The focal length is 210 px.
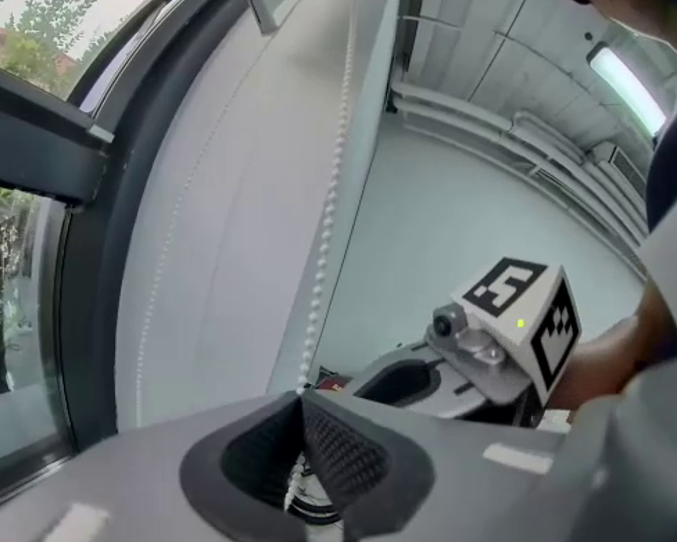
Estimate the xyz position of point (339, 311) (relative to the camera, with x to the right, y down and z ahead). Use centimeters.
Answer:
(1.0, 32.6, 168.4)

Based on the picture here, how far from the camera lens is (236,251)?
0.583 feet

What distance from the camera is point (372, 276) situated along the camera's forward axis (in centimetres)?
172.2

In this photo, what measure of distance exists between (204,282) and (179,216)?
81mm

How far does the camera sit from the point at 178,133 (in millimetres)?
190

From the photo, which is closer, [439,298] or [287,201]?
[287,201]

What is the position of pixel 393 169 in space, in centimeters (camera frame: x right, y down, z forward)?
(50.5, -90.2, 181.0)

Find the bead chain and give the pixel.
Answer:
(328, 216)

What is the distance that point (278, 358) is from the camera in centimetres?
17.0

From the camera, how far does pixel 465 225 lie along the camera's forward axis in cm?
178.1

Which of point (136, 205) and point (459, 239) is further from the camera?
point (459, 239)

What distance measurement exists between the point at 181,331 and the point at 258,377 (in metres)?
0.100

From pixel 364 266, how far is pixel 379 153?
106.0 cm

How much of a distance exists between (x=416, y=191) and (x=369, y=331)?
4.160 feet

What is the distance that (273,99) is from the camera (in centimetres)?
18.5

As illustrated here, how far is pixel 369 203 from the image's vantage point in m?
1.778

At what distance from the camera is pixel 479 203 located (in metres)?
1.801

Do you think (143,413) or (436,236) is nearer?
(143,413)
